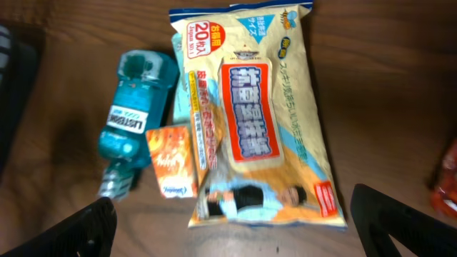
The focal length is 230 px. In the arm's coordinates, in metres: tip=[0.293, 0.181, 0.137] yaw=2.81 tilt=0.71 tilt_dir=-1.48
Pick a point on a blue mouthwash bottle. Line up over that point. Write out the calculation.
Blue mouthwash bottle: pixel (148, 68)
Going straight down, the gripper lands at: (266, 195)
Gap right in the image ~ -0.129 m
Gap up in the image ~ 0.131 m
Image right, in the arm's axes = (cos(yaw), sin(yaw)) = (cos(2.81), sin(2.81)) = (-0.946, 0.326)
Image up, in the arm's axes = (-sin(yaw), cos(yaw)) = (-0.326, -0.946)
Move = gap right * image right + gap up * image up = -0.129 * (-0.946, 0.326) + 0.131 * (-0.326, -0.946) = (0.079, -0.166) m
Target = tip + move = (0.293, 0.181) + (0.079, -0.166) = (0.372, 0.015) m
Length of the move = sqrt(0.079**2 + (-0.166)**2) = 0.184 m
Lined up to begin with (within 0.02 m)? 0.184 >= 0.02, so no
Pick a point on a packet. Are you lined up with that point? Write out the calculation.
Packet: pixel (267, 185)
Going straight down, the gripper lands at: (266, 195)
Gap right in the image ~ 0.001 m
Gap up in the image ~ 0.008 m
Image right, in the arm's axes = (cos(yaw), sin(yaw)) = (cos(2.81), sin(2.81)) = (-0.946, 0.326)
Image up, in the arm's axes = (-sin(yaw), cos(yaw)) = (-0.326, -0.946)
Move = gap right * image right + gap up * image up = 0.001 * (-0.946, 0.326) + 0.008 * (-0.326, -0.946) = (-0.004, -0.007) m
Target = tip + move = (0.293, 0.181) + (-0.004, -0.007) = (0.289, 0.174) m
Length of the move = sqrt((-0.004)**2 + (-0.007)**2) = 0.008 m
Lined up (within 0.02 m)? 0.008 < 0.02, so yes
